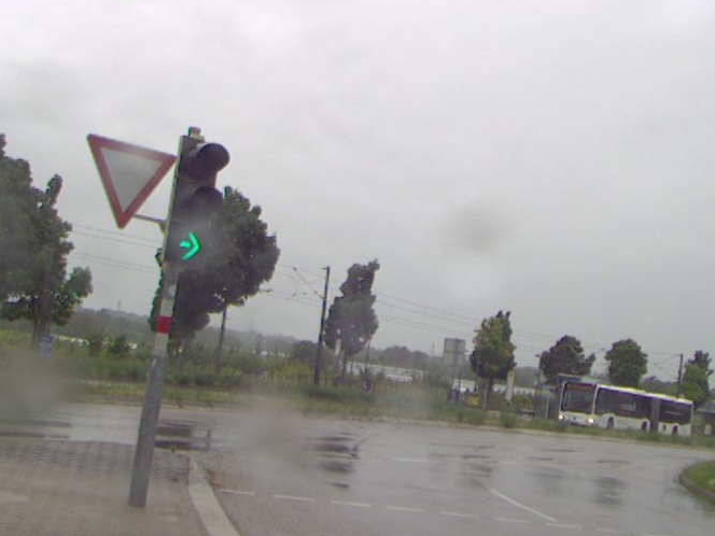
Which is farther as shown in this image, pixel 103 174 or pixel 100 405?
pixel 100 405

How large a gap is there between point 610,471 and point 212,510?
53.6ft

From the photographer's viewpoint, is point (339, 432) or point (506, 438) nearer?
point (339, 432)

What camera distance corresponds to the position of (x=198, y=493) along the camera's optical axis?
1131 centimetres

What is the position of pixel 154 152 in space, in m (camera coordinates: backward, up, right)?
(-9.66, 0.98, -1.82)

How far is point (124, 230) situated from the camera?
9.49 meters

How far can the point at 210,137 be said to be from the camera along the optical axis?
962cm

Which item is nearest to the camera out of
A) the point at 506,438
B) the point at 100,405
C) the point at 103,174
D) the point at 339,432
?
the point at 103,174

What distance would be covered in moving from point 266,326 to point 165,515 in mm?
1876

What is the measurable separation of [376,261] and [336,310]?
4.60m

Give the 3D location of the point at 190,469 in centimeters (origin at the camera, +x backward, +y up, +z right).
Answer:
(-1217, -226, -193)

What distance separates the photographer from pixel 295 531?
9759mm

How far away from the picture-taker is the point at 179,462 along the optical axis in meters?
12.8

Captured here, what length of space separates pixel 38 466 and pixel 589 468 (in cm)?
1598

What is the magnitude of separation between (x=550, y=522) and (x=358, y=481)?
2959mm

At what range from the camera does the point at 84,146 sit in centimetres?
937

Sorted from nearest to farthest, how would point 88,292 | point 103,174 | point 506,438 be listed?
point 103,174 < point 506,438 < point 88,292

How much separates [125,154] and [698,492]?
53.0 feet

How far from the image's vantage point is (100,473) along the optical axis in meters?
11.5

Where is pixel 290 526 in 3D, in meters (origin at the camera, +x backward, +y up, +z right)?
(-9.89, -2.36, -0.64)

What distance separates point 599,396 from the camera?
219ft

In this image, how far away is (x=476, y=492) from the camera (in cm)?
1531

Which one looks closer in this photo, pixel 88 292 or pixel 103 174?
pixel 103 174
